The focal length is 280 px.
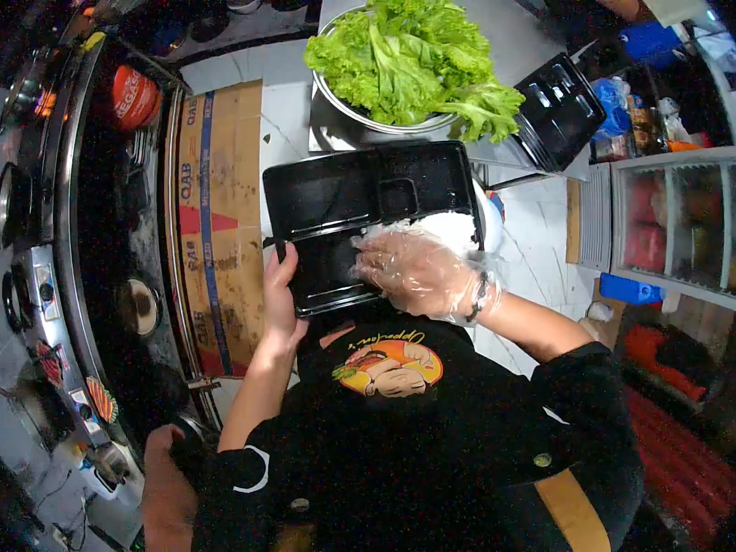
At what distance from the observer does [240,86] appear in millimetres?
1069

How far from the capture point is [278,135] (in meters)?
1.165

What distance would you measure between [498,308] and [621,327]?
181.9 cm

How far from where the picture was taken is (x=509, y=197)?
1.246 m

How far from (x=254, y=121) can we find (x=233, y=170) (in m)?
0.261

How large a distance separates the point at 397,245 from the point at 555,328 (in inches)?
8.96

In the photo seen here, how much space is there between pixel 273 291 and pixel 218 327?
1.205 metres

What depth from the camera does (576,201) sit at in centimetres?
123.3

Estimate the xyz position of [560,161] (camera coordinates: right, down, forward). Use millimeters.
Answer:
(407, -243, 458)

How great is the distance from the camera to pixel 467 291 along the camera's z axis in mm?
297

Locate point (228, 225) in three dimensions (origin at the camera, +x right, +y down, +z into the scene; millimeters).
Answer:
(-679, -246, 1240)

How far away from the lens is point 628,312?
1.254m

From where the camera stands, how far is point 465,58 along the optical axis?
0.317 metres

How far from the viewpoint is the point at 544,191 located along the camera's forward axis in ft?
4.013

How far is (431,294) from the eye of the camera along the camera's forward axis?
0.295 meters

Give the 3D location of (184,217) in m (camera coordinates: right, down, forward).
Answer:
(-0.933, -0.299, 1.197)
